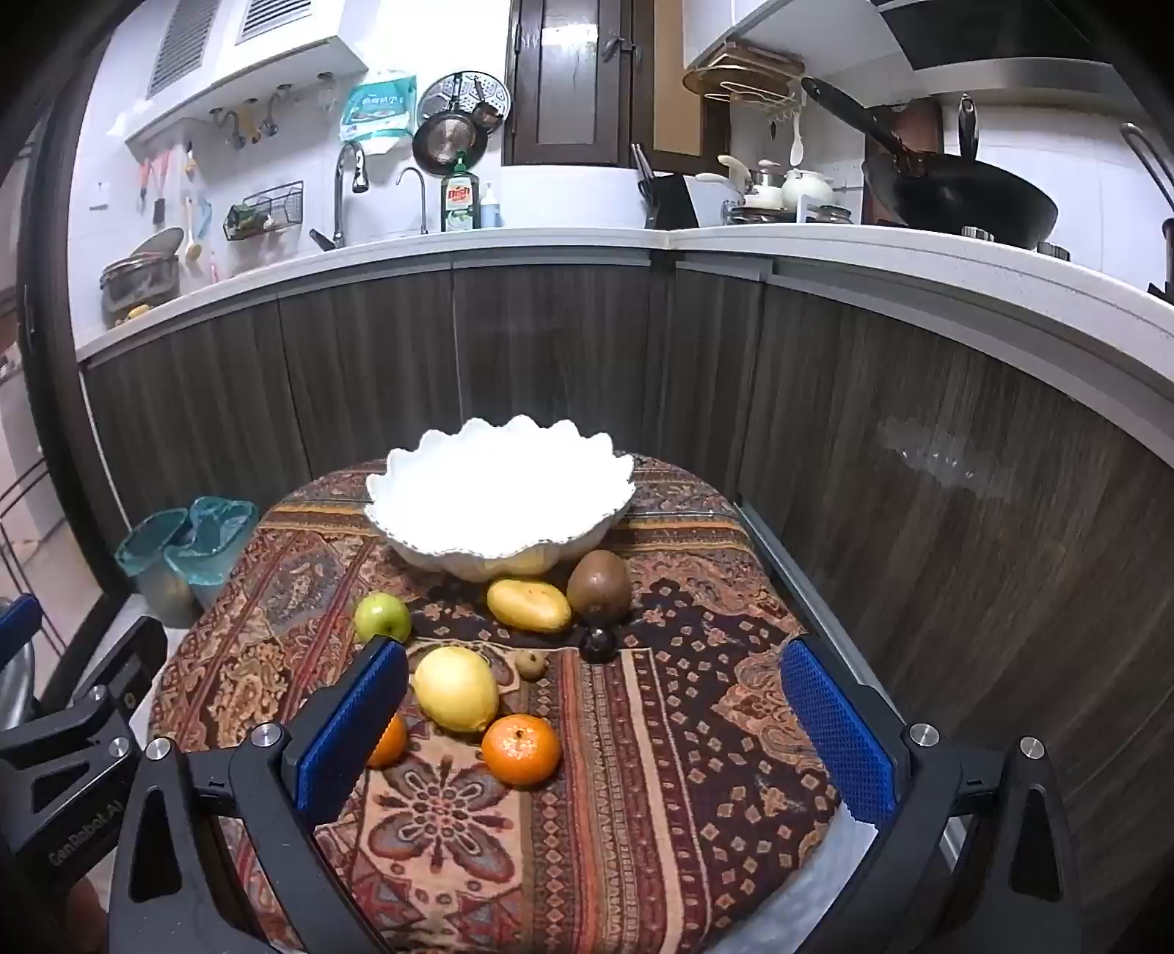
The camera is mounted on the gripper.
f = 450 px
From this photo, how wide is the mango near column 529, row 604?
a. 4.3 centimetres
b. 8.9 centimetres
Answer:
a. 4.3 centimetres
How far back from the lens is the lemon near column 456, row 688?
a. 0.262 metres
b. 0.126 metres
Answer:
a. 0.262 metres
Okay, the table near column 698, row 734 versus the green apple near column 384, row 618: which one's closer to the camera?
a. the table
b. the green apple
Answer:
a. the table
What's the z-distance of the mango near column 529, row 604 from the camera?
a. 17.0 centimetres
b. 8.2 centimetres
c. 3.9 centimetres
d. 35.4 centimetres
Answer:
d. 35.4 centimetres
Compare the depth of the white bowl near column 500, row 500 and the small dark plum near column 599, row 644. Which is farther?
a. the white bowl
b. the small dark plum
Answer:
a. the white bowl
